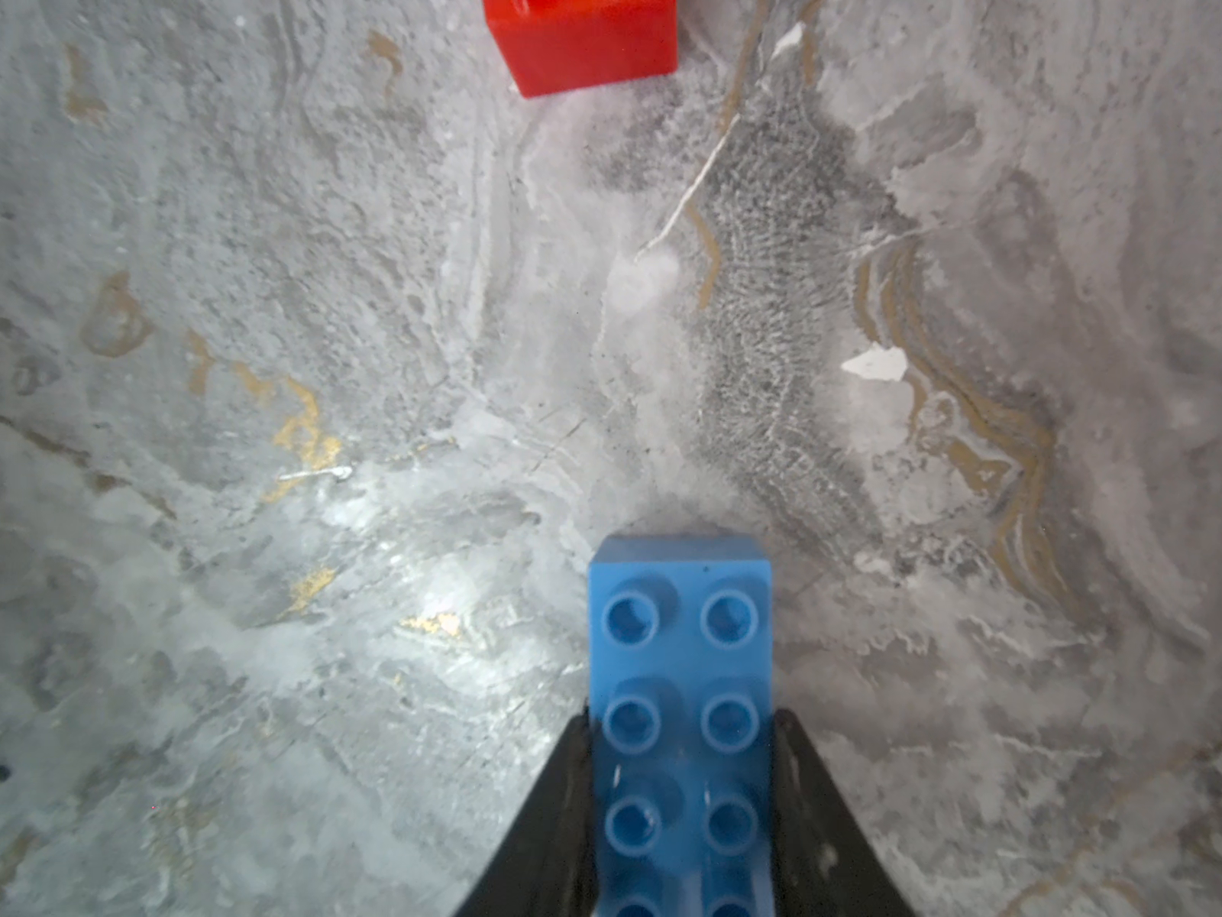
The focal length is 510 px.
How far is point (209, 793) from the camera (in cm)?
11.1
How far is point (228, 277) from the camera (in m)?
0.106
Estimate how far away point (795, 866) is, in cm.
7.3
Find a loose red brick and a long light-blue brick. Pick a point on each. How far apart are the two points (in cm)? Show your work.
Loose red brick: at (583, 41), depth: about 9.1 cm
Long light-blue brick: at (679, 636), depth: about 8.6 cm
Difference in the image plane: about 9.8 cm
Depth difference = 9.1 - 8.6 = 0.5 cm
Straight-line distance = sqrt(difference in the image plane^2 + depth difference^2) = sqrt(9.8^2 + 0.5^2) = 9.8 cm
